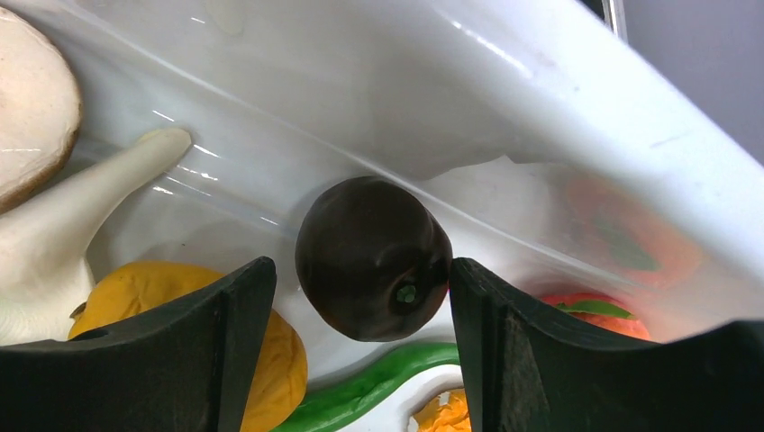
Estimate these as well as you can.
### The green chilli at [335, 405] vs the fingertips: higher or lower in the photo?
lower

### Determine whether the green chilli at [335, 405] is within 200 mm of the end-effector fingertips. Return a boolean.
true

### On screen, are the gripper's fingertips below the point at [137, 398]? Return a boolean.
false

